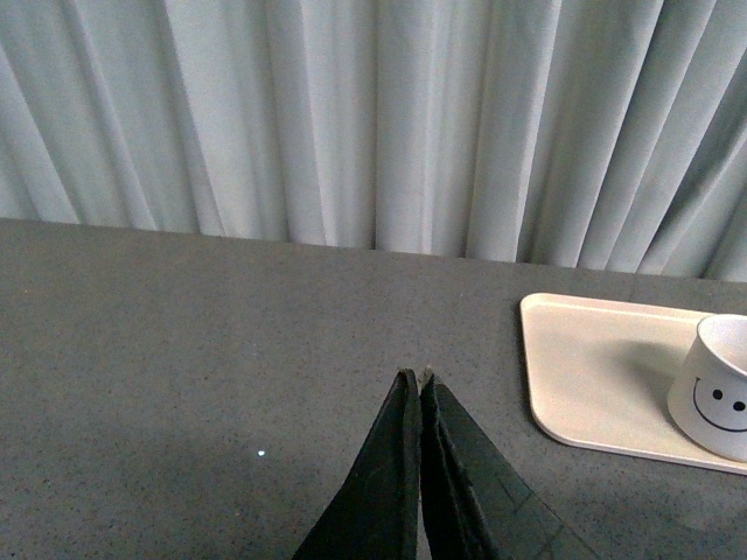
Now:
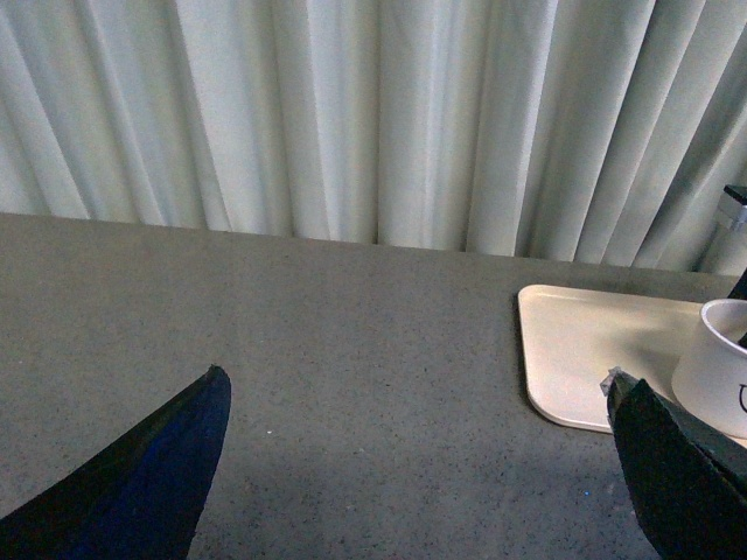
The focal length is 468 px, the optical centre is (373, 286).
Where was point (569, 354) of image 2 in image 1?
[573, 367]
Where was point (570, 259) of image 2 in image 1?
[573, 265]
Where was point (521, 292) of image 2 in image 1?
[523, 301]
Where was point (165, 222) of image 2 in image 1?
[156, 226]
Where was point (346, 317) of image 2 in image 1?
[342, 328]
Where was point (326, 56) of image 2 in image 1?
[321, 56]
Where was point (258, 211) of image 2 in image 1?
[252, 215]
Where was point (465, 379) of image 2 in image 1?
[465, 395]
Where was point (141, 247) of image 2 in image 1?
[132, 253]
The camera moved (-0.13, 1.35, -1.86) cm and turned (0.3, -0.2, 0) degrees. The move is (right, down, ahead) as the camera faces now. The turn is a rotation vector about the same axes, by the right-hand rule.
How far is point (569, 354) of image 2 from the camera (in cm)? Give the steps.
In image 1: (573, 367)
Lens distortion: small
With the camera's turn undone = (573, 367) rotated by (-0.3, 0.2, 0) degrees = (575, 370)
Disparity in y = 370 - 354 = 16 px
Pixels from centre = 370 - 286 = 84 px
Depth = (focal length · move down - pixels from centre · move ahead) / disparity = (468 · 1.35 - 84 · (-1.86)) / 16 = (631.8 - (-156.24)) / 16 = 788.04 / 16 = 49.3 cm
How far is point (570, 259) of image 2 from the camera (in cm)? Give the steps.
In image 1: (573, 265)
Lens distortion: small
With the camera's turn undone = (573, 265) rotated by (-0.3, 0.2, 0) degrees = (575, 267)
Disparity in y = 267 - 259 = 8 px, too small to triangulate
Estimated depth ≈ 67.6 cm
